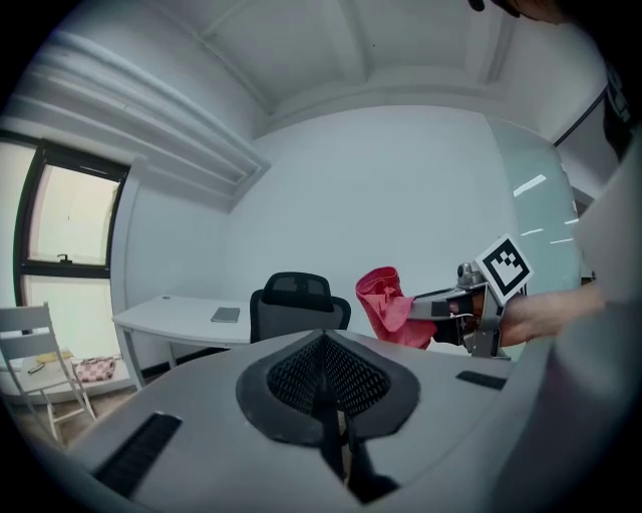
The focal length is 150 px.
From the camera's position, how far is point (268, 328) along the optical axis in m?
0.707

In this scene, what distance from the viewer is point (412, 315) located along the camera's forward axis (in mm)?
184

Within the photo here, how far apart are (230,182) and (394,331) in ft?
6.284

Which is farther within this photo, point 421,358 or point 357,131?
point 357,131

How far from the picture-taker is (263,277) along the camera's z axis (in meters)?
1.207

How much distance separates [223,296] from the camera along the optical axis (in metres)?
1.400

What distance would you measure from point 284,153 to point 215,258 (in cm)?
122.7

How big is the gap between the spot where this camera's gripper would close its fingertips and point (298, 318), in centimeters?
67.8

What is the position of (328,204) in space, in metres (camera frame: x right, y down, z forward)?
(0.044, -0.358, 1.042)

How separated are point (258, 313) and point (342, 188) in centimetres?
95.1

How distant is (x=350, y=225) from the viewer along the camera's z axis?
972 millimetres

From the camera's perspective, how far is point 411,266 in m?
0.813

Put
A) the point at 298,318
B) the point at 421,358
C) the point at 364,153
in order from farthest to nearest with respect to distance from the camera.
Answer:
the point at 364,153 > the point at 298,318 > the point at 421,358

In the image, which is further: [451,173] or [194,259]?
[194,259]

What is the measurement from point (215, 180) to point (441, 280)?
209.3 cm

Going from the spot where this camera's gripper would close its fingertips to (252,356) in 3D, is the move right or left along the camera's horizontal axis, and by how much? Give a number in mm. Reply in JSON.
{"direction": "left", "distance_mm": 45}

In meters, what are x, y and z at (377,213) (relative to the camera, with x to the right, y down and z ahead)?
(0.351, -0.262, 0.911)

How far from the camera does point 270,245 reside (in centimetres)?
120.6

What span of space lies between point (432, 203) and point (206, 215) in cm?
186.2

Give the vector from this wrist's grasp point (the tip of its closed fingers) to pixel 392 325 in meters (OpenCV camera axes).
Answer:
(0.081, 0.035, 0.062)

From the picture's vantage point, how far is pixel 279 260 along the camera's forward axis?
1.160 meters

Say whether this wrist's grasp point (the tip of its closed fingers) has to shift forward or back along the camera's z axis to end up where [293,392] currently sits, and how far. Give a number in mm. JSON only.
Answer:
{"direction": "back", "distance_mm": 42}

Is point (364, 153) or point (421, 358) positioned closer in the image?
point (421, 358)

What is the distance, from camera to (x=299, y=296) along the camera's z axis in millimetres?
721

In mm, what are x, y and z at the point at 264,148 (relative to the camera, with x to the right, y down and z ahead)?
(-620, -1142, 1368)

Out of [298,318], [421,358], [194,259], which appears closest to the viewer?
[421,358]

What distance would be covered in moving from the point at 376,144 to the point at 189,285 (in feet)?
6.314
